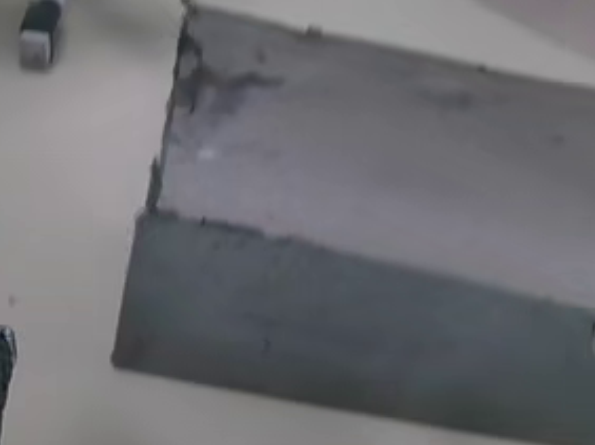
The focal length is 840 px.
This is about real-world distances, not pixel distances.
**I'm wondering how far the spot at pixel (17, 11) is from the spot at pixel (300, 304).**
roughly 0.196 metres

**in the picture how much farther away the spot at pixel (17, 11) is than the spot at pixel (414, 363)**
roughly 0.127 metres

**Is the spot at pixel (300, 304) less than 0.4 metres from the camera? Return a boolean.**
true

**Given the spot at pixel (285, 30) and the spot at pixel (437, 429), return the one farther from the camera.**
the spot at pixel (285, 30)

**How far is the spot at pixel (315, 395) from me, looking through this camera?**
roughly 0.186 metres

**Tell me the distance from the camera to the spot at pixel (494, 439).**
roughly 0.190 metres

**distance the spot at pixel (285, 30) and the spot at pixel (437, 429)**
roughly 0.119 metres

